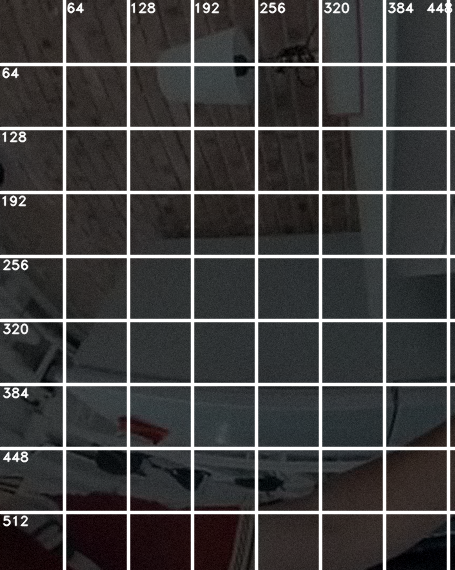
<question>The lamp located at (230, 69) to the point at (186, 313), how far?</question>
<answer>0.640 m</answer>
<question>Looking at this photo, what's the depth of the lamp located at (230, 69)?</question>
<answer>0.510 m</answer>
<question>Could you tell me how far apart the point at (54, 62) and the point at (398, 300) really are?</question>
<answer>1.187 m</answer>
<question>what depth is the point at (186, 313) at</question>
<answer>0.937 m</answer>
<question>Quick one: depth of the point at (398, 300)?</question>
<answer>0.748 m</answer>
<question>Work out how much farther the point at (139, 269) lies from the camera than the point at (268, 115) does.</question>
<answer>0.346 m</answer>
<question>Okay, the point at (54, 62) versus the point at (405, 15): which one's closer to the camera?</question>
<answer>the point at (405, 15)</answer>
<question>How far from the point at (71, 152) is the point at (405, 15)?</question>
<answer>1.166 m</answer>
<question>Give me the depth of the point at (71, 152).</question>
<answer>1.063 m</answer>
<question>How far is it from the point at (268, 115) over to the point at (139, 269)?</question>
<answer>0.657 m</answer>
